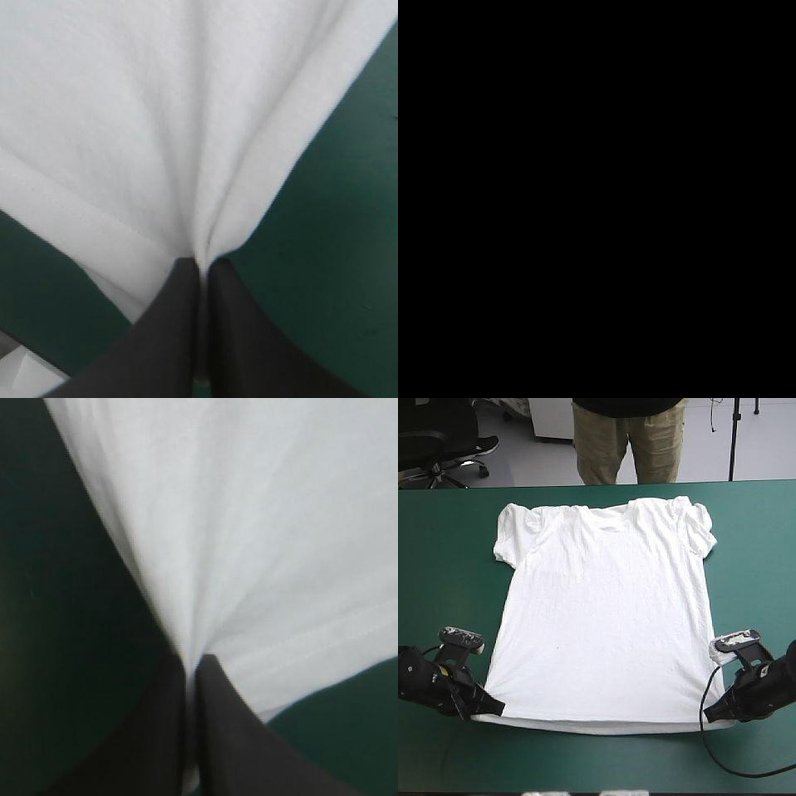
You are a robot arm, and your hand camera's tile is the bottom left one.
- pixel (139, 777) z-depth: 6.4 centimeters.
- distance from camera to pixel (131, 586): 16.9 centimeters.
- pixel (317, 424) → pixel (397, 675) length: 12.1 centimeters.
